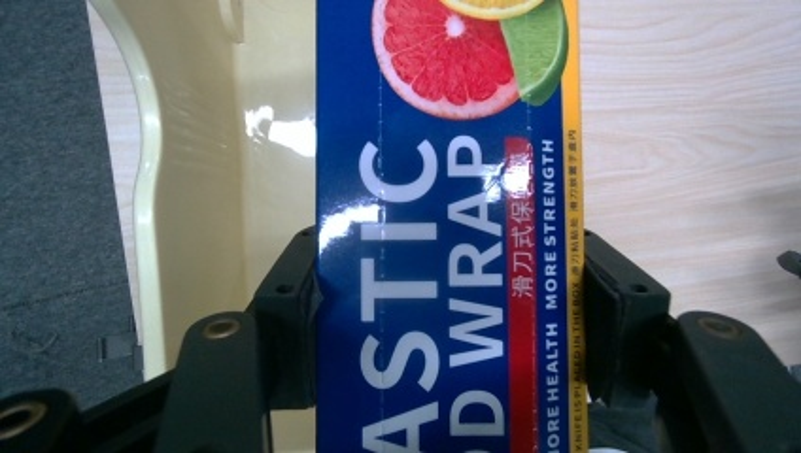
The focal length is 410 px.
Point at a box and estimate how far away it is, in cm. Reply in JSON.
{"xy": [452, 221], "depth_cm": 8.2}
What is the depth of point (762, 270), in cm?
43.6
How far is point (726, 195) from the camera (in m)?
0.421
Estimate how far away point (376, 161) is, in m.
0.083
